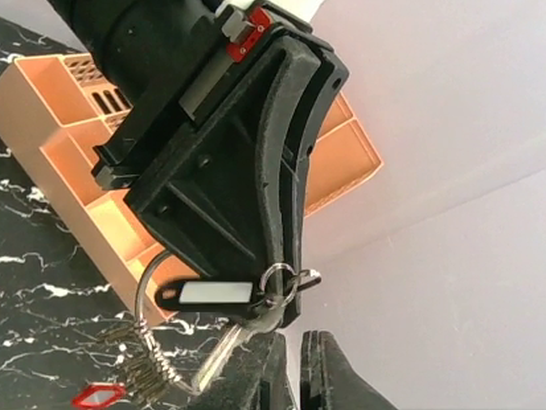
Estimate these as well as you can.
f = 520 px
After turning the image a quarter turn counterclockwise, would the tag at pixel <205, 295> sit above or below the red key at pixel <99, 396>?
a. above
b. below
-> a
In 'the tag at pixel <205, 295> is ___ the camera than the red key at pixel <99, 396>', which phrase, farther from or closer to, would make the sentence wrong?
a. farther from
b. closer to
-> a
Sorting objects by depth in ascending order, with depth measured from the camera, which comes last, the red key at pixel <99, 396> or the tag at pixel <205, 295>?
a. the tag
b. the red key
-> b
